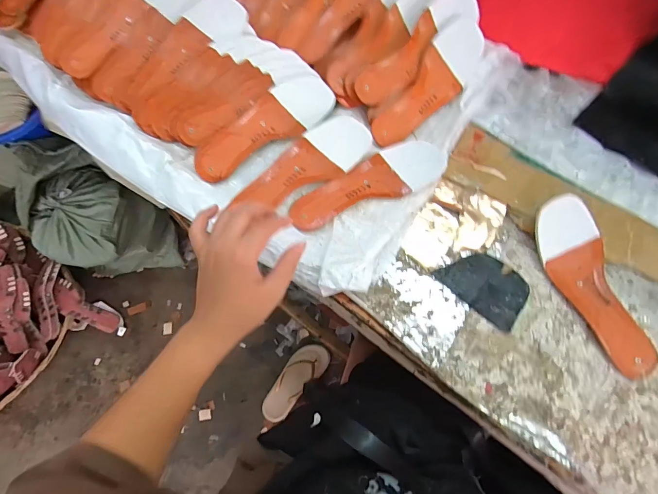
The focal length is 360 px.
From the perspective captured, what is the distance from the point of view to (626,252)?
0.486 meters

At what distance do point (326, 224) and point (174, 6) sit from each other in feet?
1.391

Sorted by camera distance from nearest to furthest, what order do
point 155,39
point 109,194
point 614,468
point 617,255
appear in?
point 614,468
point 617,255
point 155,39
point 109,194

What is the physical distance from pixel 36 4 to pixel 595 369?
0.972 metres

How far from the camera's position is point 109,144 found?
1.756 feet

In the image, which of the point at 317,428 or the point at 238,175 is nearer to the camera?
the point at 317,428

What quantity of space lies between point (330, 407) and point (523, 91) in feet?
1.877

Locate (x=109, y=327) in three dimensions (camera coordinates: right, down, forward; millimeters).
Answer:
(-649, 239, 1068)

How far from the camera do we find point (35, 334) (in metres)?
1.000

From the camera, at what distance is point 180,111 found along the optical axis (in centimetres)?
54.8

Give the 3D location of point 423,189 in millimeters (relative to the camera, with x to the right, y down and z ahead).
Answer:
(134, -81, 514)

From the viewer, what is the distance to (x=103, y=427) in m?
0.317

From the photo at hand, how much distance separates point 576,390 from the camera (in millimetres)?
425

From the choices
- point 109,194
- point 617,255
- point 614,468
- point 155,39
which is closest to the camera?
point 614,468

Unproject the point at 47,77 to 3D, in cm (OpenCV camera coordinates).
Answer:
(-44.2, -26.7, 56.8)

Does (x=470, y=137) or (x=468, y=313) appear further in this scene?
(x=470, y=137)

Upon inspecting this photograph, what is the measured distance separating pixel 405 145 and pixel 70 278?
40.71 inches

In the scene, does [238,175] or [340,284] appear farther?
[238,175]

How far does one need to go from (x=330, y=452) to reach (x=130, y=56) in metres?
0.641

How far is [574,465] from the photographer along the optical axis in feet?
1.292

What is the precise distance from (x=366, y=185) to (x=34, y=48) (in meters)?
0.584

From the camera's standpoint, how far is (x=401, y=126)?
55.2 centimetres

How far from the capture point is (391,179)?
52.5cm
